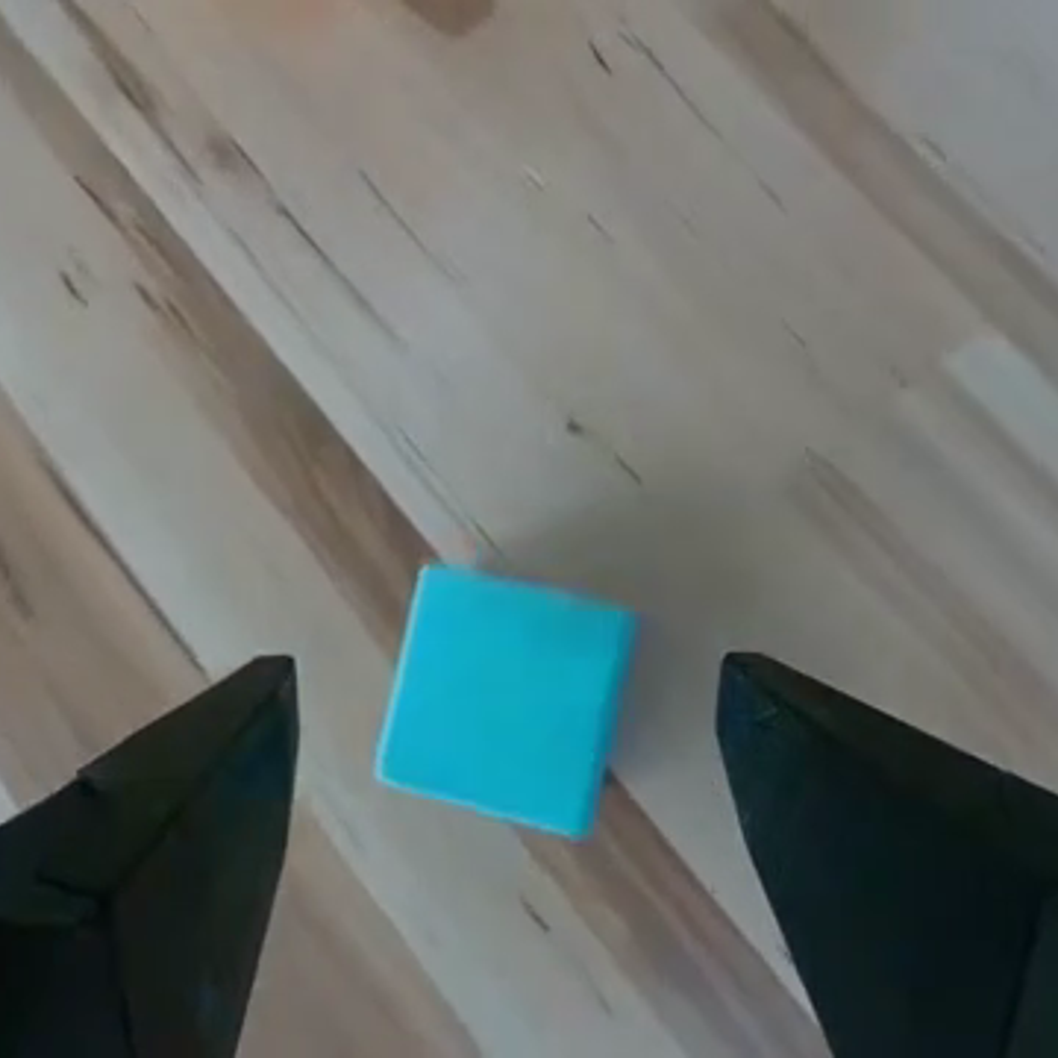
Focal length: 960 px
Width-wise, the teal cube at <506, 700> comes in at 0.03m.
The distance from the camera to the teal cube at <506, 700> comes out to 0.13m.
